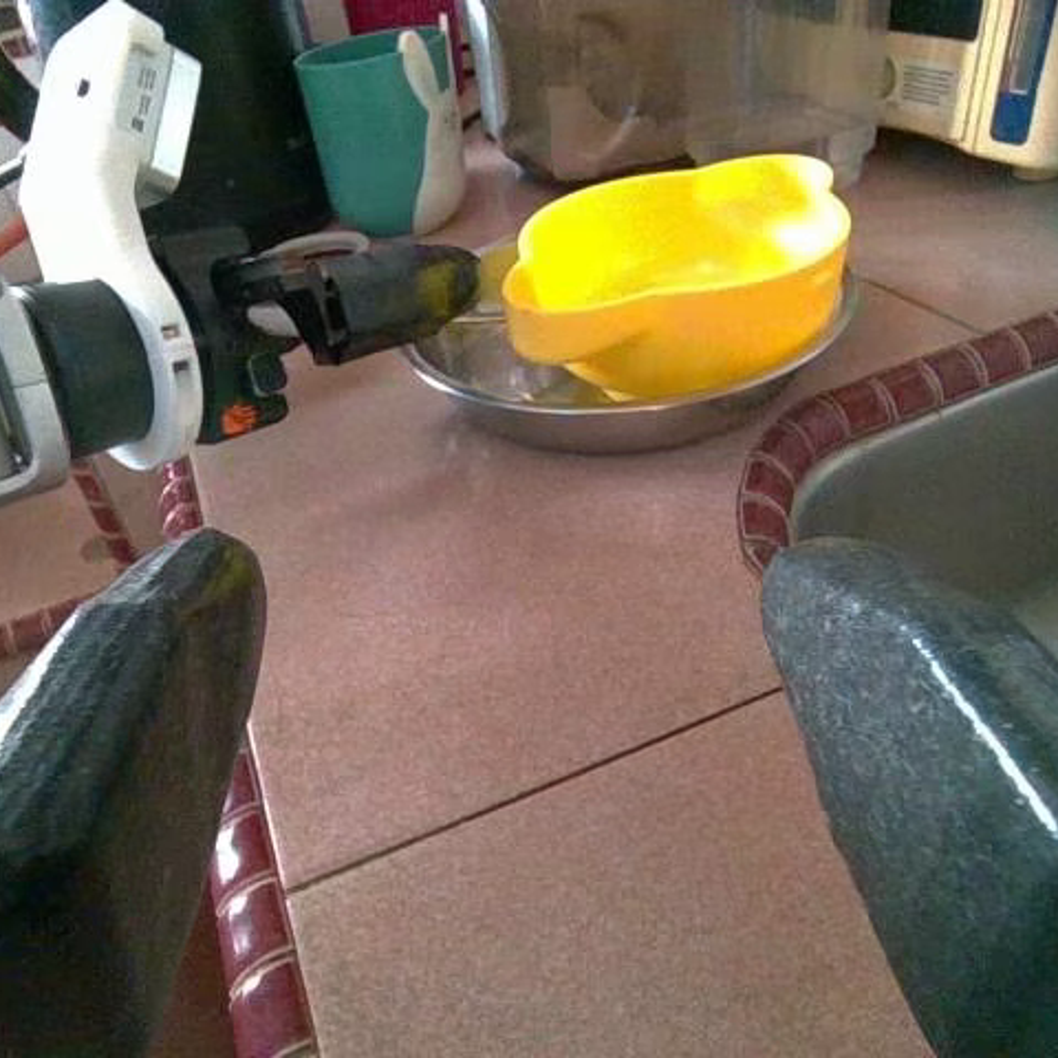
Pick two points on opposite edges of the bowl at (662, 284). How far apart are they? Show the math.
Real size ≈ 10.5 cm
Opposite edges: (505, 311), (844, 254)
Size in pixels = sqrt((844 - 505)^2 + (311 - 254)^2) = 344 px
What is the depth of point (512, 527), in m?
0.28
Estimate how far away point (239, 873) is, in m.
0.20
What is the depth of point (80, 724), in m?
0.06
